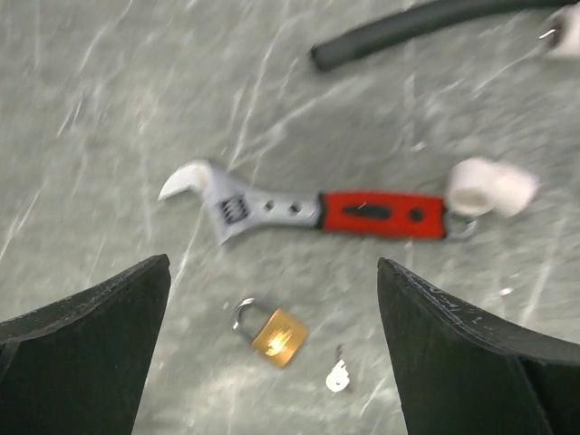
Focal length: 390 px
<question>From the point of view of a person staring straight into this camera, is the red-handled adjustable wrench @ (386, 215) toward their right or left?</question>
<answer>left</answer>
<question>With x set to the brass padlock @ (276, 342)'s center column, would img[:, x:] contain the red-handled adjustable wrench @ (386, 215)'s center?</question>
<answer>yes</answer>
